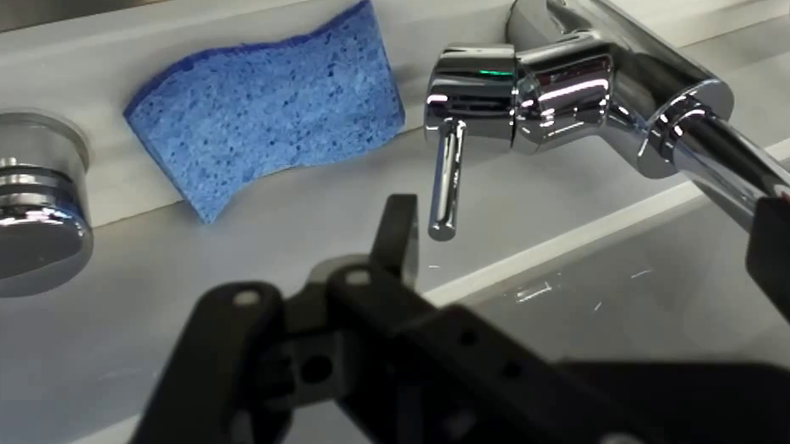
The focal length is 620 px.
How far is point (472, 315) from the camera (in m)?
0.097
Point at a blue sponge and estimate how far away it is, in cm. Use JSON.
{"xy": [271, 103], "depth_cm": 26.5}
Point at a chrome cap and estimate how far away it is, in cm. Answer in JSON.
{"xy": [20, 205], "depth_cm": 20.5}
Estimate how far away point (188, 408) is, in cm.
8.3
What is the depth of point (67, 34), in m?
0.232
